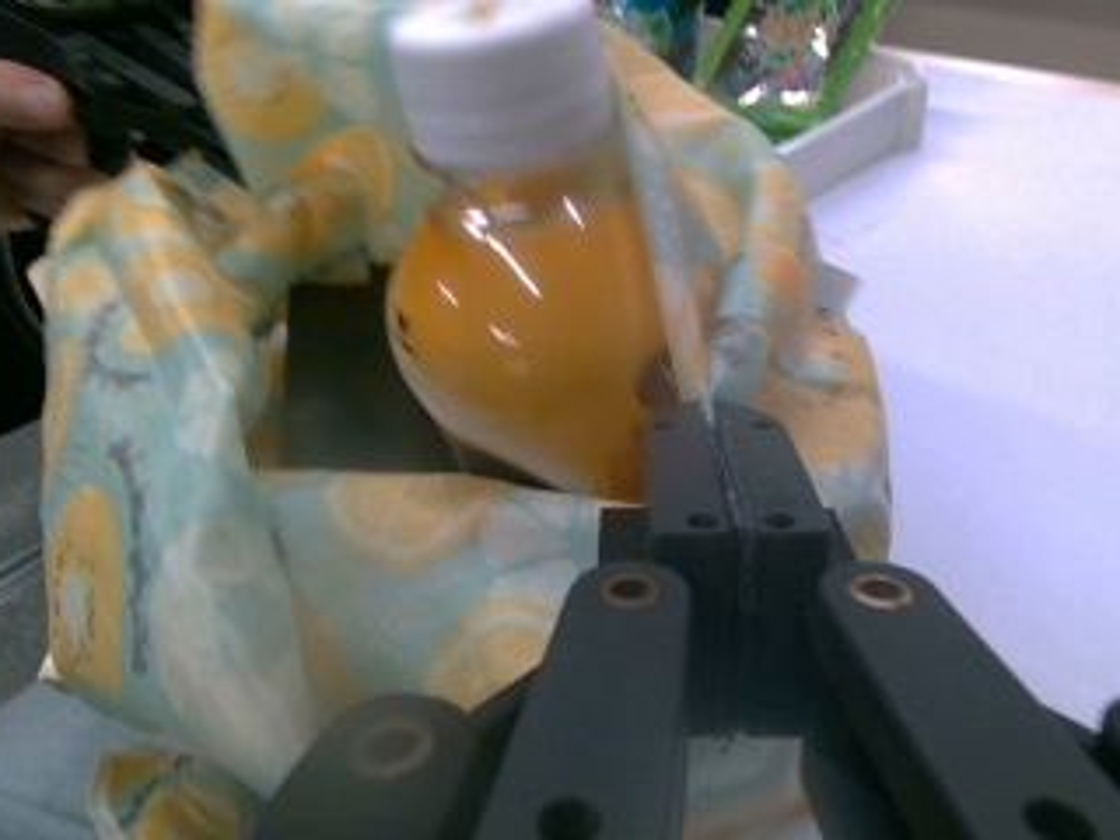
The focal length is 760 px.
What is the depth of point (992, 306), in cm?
30.9
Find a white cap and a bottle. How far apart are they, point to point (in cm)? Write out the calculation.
White cap: pixel (498, 61), depth: about 8.2 cm
Bottle: pixel (523, 306), depth: about 9.5 cm
Gap across the image: about 2.5 cm
Depth gap = 9.5 - 8.2 = 1.3 cm
Distance = sqrt(gap across the image^2 + depth gap^2) = sqrt(2.5^2 + 1.3^2) = 2.8 cm
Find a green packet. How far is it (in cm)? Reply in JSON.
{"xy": [785, 50], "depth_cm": 44.2}
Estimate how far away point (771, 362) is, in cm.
14.0
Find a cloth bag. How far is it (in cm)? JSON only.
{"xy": [271, 593], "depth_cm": 10.1}
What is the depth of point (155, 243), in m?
0.11
